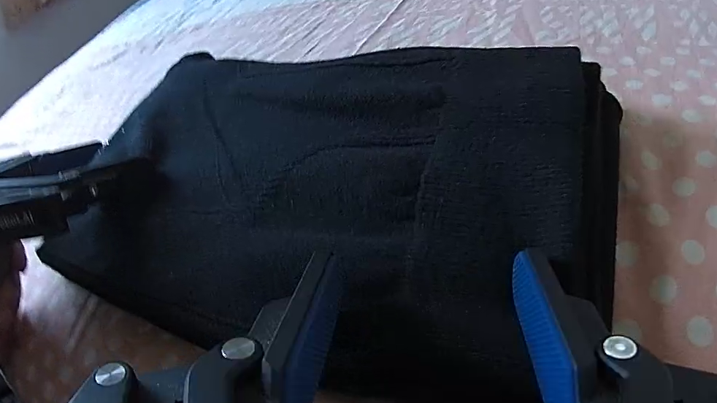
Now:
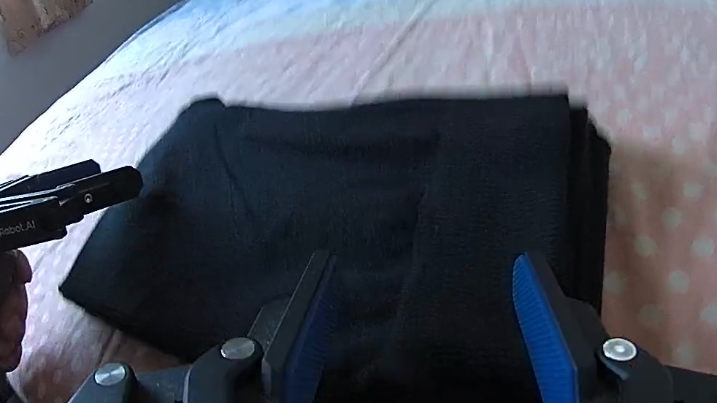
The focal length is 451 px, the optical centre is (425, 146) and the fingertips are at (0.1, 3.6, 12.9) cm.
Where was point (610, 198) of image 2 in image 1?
[621, 167]
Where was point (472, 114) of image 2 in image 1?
[479, 72]
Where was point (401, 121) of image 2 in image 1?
[403, 78]
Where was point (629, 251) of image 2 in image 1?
[641, 221]
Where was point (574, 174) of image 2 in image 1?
[583, 131]
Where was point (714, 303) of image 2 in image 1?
out of view
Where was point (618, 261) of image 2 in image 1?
[630, 230]
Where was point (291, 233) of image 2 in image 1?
[282, 199]
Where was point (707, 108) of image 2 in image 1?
out of view
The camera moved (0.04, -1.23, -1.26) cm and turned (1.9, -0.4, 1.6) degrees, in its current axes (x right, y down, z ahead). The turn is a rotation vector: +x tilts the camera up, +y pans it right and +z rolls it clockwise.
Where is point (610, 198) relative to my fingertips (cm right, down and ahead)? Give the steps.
Same point in image 1: (621, 167)
Lens distortion: too large to triangulate
Estimated depth ≈ 18.5 cm
Right of the camera ≈ 8.1 cm
Down from the camera ≈ 2.3 cm
From the fingertips = (right, down, depth) - fingertips = (8.1, 2.3, 18.5) - (0.1, 3.6, 12.9) = (8.0, -1.3, 5.6) cm
Is that point where the fingertips would close? no
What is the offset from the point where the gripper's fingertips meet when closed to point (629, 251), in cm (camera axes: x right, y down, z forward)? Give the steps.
Same point in image 1: (641, 221)
Lens distortion: too large to triangulate
Estimated depth ≈ 16.1 cm
Right of the camera ≈ 8.0 cm
Down from the camera ≈ 4.1 cm
From the fingertips = (right, down, depth) - fingertips = (8.0, 4.1, 16.1) - (0.1, 3.6, 12.9) = (7.9, 0.5, 3.2) cm
Is that point where the fingertips would close? no
